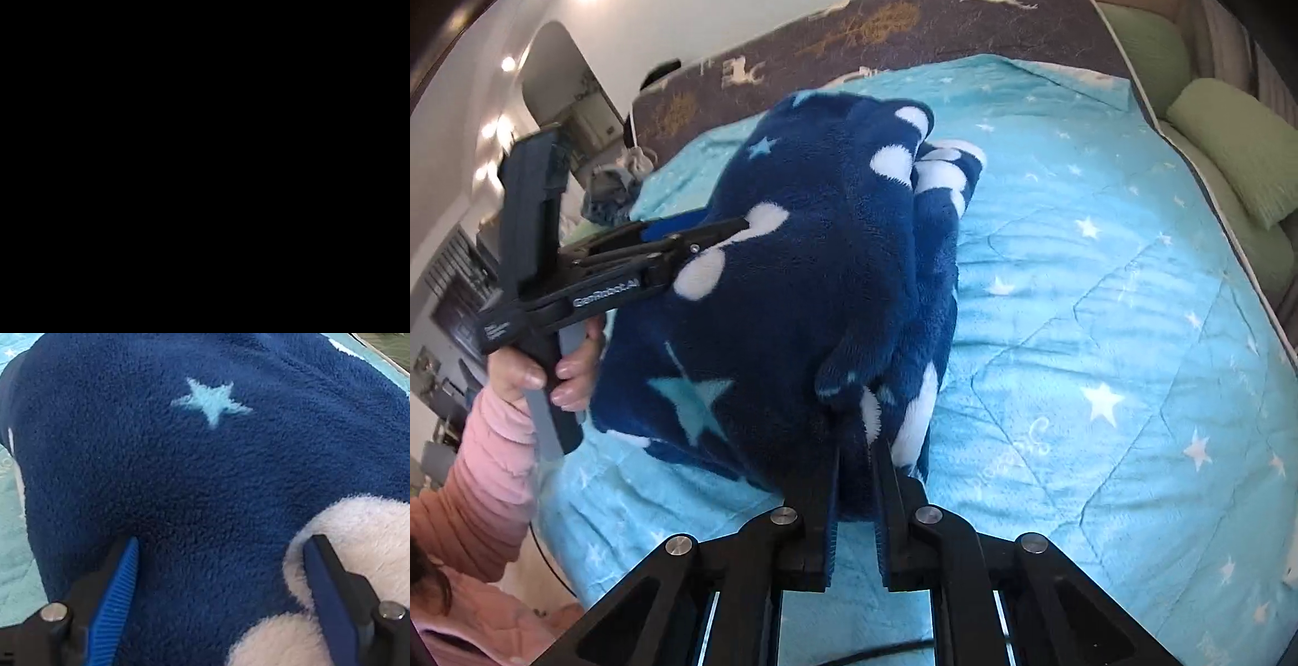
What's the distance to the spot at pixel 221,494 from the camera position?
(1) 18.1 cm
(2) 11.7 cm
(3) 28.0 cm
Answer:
(2) 11.7 cm
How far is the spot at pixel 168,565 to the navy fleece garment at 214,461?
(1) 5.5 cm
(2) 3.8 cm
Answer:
(2) 3.8 cm
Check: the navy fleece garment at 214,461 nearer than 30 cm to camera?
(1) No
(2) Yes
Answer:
(2) Yes
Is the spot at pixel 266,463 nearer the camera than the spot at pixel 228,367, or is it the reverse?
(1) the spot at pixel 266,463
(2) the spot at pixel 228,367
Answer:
(1) the spot at pixel 266,463
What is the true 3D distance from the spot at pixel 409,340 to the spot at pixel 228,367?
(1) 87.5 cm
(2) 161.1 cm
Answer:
(1) 87.5 cm
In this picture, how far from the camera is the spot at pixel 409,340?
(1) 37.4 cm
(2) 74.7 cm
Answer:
(2) 74.7 cm
